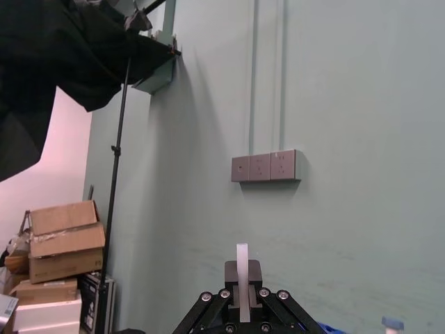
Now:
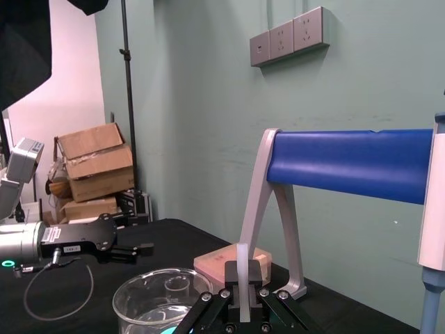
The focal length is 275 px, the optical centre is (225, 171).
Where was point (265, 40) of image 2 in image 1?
[246, 162]
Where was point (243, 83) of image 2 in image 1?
[222, 193]
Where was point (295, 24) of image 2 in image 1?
[272, 156]
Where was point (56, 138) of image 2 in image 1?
[28, 212]
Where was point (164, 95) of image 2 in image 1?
[147, 183]
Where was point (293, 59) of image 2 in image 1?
[269, 183]
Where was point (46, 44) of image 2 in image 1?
[42, 132]
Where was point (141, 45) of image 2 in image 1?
[132, 133]
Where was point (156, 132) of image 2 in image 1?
[133, 216]
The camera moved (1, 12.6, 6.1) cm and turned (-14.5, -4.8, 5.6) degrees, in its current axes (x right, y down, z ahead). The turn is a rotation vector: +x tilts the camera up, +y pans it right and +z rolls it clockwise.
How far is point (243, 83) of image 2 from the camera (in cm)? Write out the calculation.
In image 1: (222, 193)
Lens distortion: small
With the camera's turn undone = (222, 193) rotated by (14.5, 4.8, -5.6) degrees = (244, 122)
Shift in y = 122 - 83 = 39 px
Pixels from centre = 122 - 171 = -49 px
Depth = (focal length * move down - pixels from centre * move ahead) / shift = (275 * 12.6 - (-49) * 6.1) / 39 = (3465 - (-298.9)) / 39 = 3763.9 / 39 = 96.5 cm
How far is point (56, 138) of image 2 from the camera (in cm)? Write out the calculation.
In image 1: (28, 212)
Lens distortion: small
With the camera's turn undone = (28, 212) rotated by (14.5, 4.8, -5.6) degrees = (64, 159)
Shift in y = 159 - 138 = 21 px
Pixels from centre = 159 - 171 = -12 px
Depth = (focal length * move down - pixels from centre * move ahead) / shift = (275 * 12.6 - (-12) * 6.1) / 21 = (3465 - (-73.2)) / 21 = 3538.2 / 21 = 168.5 cm
